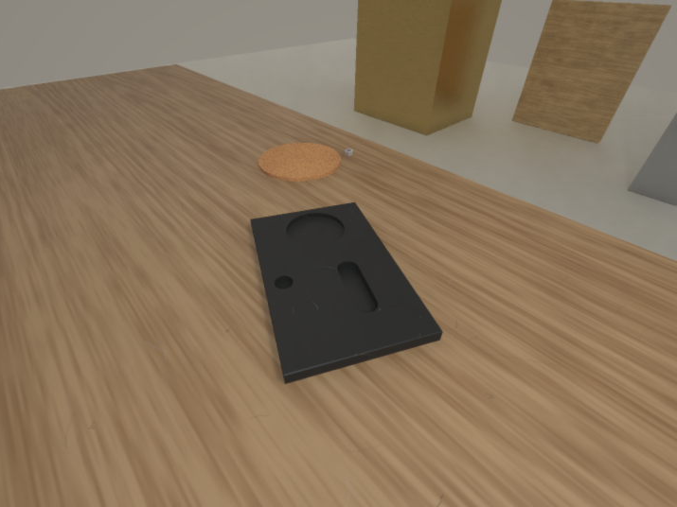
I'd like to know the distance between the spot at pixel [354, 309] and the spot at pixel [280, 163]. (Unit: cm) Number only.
24
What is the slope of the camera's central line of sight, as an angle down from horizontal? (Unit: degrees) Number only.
40
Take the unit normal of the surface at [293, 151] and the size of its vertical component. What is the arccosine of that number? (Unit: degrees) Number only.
0
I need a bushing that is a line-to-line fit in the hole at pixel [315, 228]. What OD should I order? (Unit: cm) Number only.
5
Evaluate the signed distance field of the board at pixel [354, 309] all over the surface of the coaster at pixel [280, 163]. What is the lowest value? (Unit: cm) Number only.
7
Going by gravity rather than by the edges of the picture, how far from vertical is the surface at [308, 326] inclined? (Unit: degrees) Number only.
90
